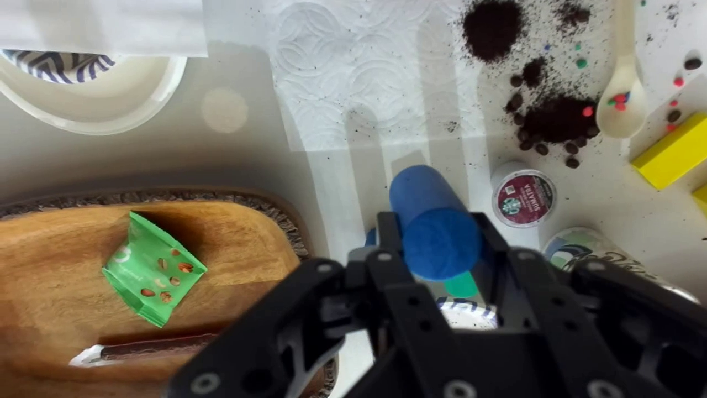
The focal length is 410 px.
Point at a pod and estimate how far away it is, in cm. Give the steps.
Pixel: (525, 198)
Edge pixels: (500, 220), (545, 175)
Apparent span = sqrt((545 - 500)^2 + (220 - 175)^2) = 64 px
Actual span: about 4.8 cm
Depth = focal length * actual span / apparent span = 410 * 4.8 / 64 = 30.8 cm
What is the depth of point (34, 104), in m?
0.372
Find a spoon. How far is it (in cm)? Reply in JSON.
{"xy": [626, 61], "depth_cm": 30.0}
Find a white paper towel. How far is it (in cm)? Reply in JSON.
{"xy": [359, 72], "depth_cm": 34.0}
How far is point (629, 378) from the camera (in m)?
0.078
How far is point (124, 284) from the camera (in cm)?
41.4
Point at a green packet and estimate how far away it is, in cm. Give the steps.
Pixel: (157, 271)
Edge pixels: (119, 248), (183, 297)
Apparent span = sqrt((183 - 119)^2 + (297 - 248)^2) = 81 px
Actual span: about 7.8 cm
Depth = focal length * actual span / apparent span = 410 * 7.8 / 81 = 39.5 cm
